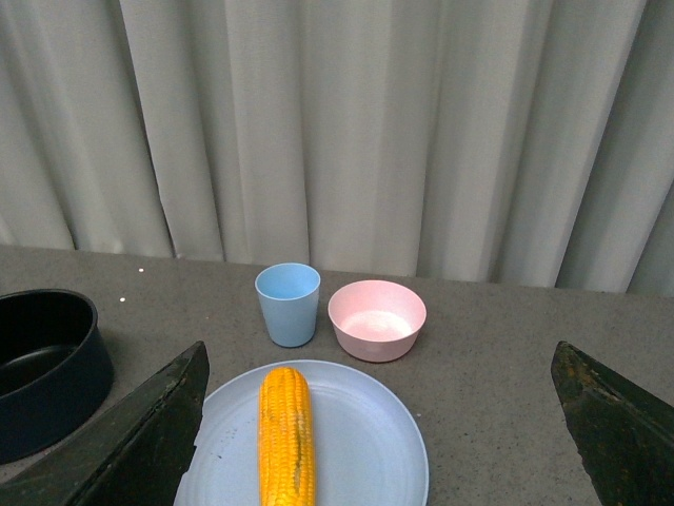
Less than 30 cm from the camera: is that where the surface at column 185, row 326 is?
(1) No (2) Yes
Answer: (1) No
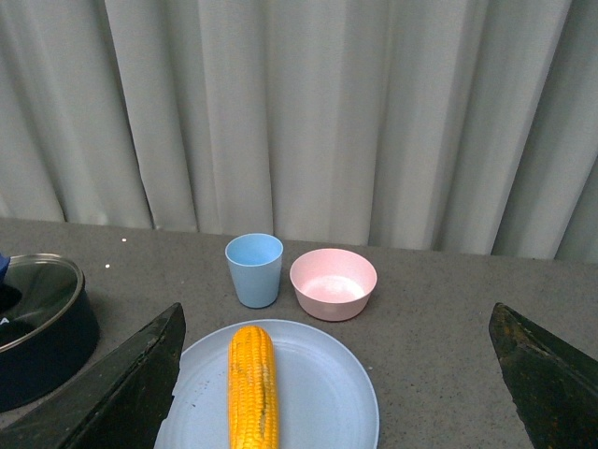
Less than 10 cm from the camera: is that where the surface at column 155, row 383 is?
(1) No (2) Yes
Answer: (2) Yes
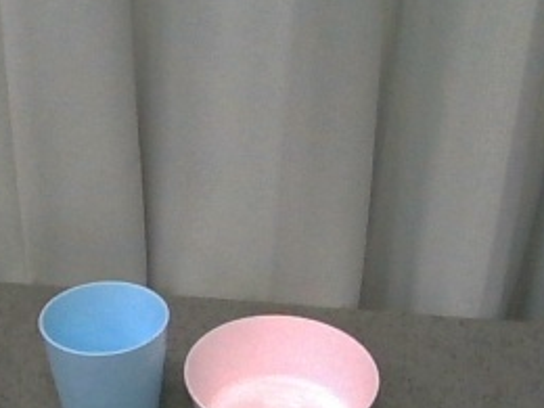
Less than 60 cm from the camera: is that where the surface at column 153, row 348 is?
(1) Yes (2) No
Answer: (1) Yes
